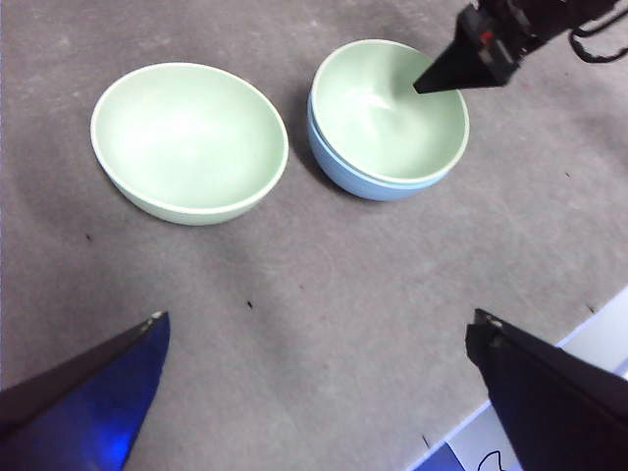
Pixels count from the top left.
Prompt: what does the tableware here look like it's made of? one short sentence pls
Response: It looks like smooth plastic.

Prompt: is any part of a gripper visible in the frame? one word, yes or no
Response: Yes

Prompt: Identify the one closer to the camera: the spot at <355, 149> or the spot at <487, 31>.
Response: the spot at <487, 31>

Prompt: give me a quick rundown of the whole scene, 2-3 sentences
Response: Two pale green bowls sit on a worn grey-brown surface, and the right one appears to be nested in a blue bowl. A black gripper-like tool reaches in from the top right over the right bowl. Dark gripper fingers show at the lower left and right edges, with something white and blue in the bottom right corner.

